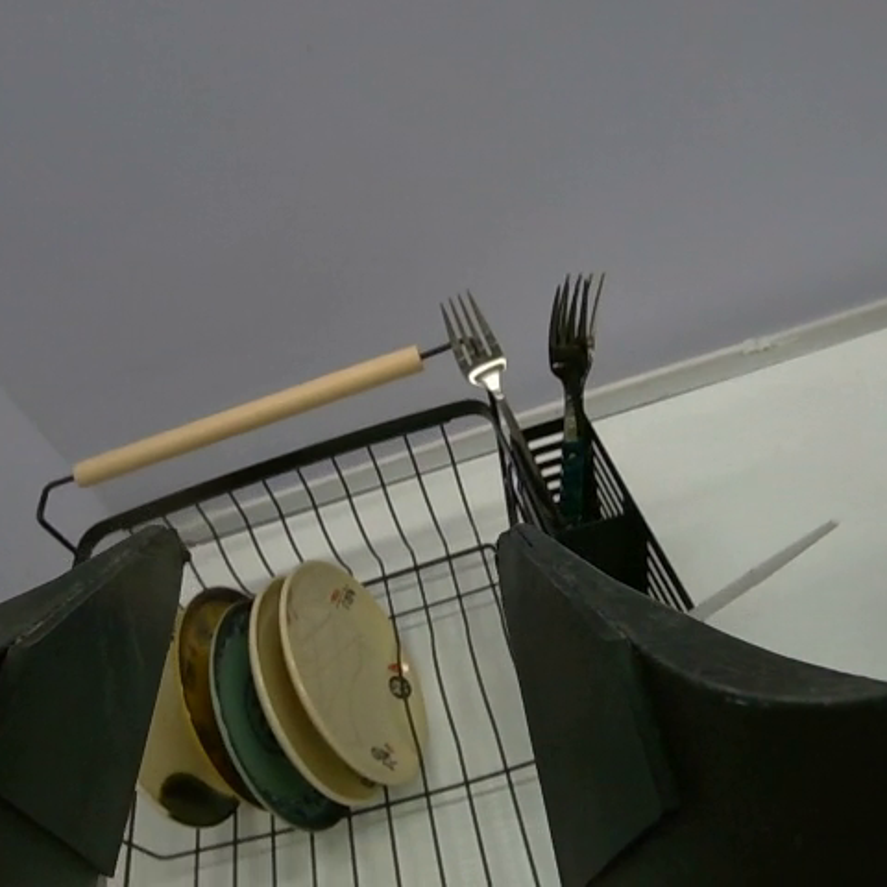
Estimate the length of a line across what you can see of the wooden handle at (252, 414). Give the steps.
True size ~ 24.6 cm
Opposite edges: (75, 476), (420, 356)
Size in pixels = sqrt((420 - 75)**2 + (476 - 356)**2) = 365 px
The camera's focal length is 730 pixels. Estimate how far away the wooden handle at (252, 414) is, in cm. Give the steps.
Depth = focal length * true size / size in pixels = 730 * 24.6 / 365 = 49.2 cm
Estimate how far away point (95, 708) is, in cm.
10.1
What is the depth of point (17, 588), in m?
0.551
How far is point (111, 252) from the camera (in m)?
0.536
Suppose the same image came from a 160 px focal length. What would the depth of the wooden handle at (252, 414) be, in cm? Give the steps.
Depth = focal length * true size / size in pixels = 160 * 24.6 / 365 = 10.8 cm
